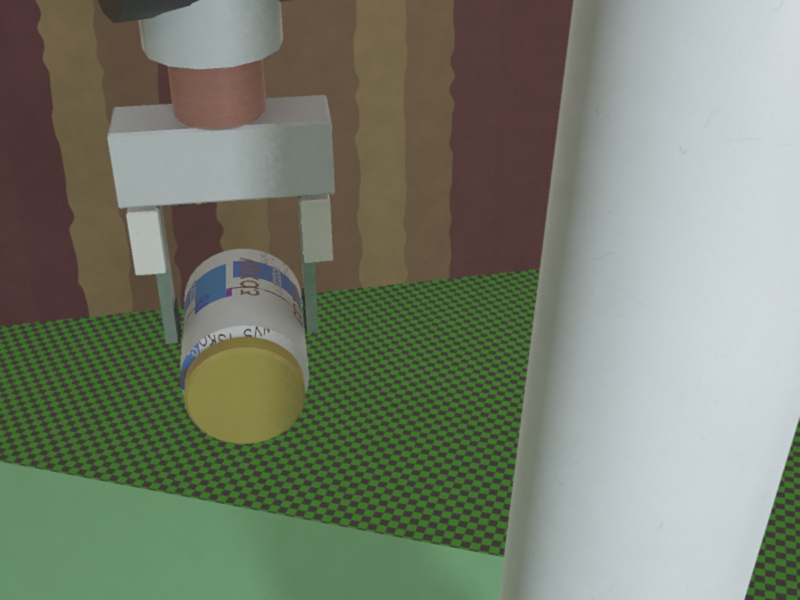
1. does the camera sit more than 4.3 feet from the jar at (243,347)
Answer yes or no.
no
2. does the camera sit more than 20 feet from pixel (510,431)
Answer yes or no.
no
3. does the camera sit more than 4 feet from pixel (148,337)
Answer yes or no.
yes
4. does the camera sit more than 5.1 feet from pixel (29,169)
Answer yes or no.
yes
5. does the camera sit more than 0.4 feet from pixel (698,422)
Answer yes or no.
yes
